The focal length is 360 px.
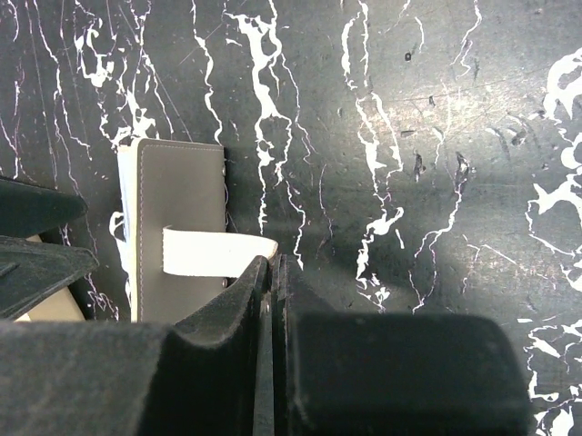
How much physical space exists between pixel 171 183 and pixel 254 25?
0.109m

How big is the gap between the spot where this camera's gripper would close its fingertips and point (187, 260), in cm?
4.4

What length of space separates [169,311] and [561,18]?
228mm

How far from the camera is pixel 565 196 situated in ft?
0.547

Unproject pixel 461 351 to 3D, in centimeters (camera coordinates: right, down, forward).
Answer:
(1.5, 1.2, 3.2)

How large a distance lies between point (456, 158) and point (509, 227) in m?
0.043

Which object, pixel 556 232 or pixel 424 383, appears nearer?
pixel 424 383

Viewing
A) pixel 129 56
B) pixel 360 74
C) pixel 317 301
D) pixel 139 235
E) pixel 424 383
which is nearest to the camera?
pixel 424 383

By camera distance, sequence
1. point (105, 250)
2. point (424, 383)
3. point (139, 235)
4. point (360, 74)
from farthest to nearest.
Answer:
1. point (105, 250)
2. point (360, 74)
3. point (139, 235)
4. point (424, 383)

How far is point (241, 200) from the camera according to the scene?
0.752 ft

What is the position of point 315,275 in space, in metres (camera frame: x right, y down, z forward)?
(0.014, 0.033, 0.219)

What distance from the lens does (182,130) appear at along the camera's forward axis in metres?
0.238

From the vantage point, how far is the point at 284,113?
0.210m

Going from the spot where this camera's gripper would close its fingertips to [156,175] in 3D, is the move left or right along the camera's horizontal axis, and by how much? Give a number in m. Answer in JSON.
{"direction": "left", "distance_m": 0.054}

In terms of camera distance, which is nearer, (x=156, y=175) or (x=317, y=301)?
(x=317, y=301)

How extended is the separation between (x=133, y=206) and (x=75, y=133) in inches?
6.54

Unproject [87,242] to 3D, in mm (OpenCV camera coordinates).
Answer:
(-164, 17, 286)

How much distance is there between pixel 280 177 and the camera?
21.7 cm

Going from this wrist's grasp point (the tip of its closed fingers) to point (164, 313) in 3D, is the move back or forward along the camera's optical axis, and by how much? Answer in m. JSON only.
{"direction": "forward", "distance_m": 0.029}

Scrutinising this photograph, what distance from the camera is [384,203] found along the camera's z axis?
0.648 feet

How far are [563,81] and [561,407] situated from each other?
0.523ft

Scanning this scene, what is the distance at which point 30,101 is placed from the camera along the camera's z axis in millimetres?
286

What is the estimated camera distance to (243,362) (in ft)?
0.234

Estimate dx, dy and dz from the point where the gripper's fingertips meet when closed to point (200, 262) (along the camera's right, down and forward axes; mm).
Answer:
(-34, 3, 17)

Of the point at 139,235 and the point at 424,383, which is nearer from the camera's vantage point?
the point at 424,383

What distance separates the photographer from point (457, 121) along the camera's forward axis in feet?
0.585

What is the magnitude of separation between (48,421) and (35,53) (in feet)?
1.117
